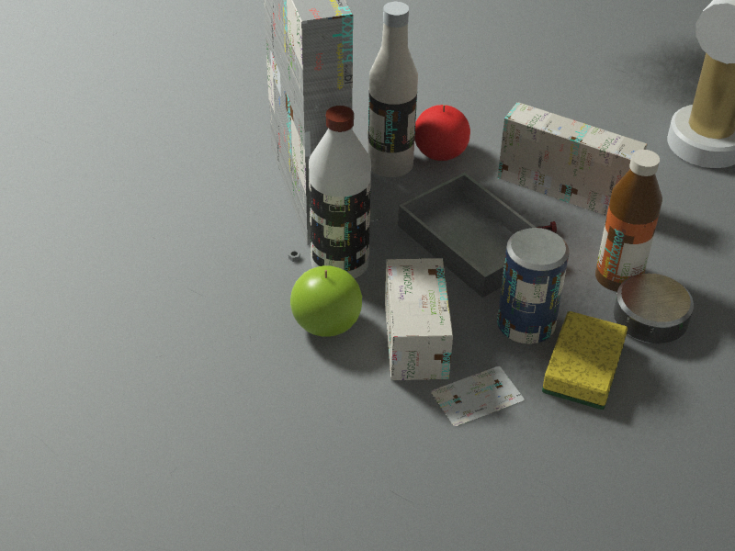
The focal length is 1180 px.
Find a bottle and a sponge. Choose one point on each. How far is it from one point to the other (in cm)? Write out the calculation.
Bottle: pixel (392, 97), depth ~ 143.1 cm
Sponge: pixel (584, 360), depth ~ 125.6 cm
Difference across the image ~ 36.7 cm
Depth difference = 143.1 - 125.6 = 17.5 cm
Distance = sqrt(difference across the image**2 + depth difference**2) = sqrt(36.7**2 + 17.5**2) = 40.7 cm
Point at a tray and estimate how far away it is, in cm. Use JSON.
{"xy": [464, 230], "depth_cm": 144.2}
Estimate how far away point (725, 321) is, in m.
1.341
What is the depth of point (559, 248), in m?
1.245
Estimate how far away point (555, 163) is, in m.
1.458
